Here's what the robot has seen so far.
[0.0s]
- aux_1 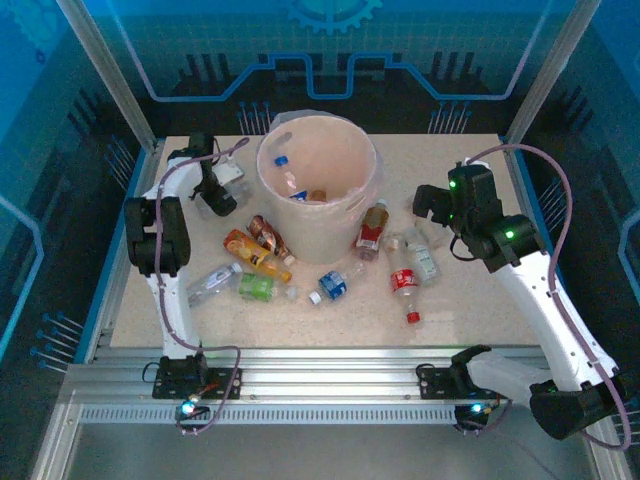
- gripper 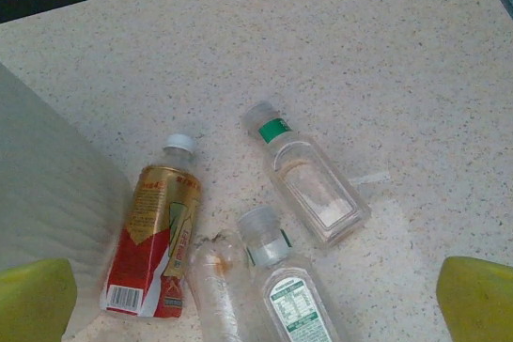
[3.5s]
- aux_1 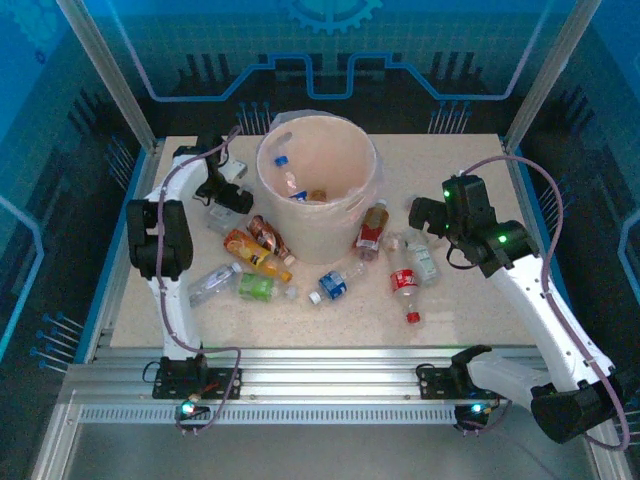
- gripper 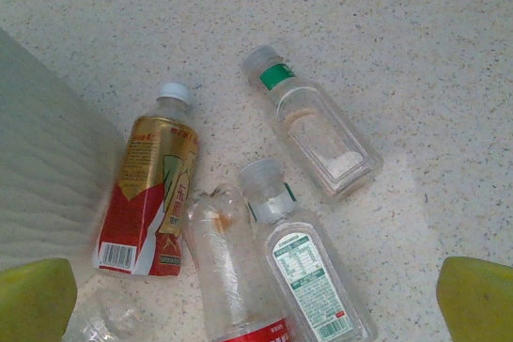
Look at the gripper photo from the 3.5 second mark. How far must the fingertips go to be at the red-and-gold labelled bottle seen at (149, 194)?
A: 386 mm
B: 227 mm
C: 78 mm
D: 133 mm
B
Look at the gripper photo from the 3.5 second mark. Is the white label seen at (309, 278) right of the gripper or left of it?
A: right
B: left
A
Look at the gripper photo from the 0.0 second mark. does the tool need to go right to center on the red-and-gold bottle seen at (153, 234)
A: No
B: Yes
A
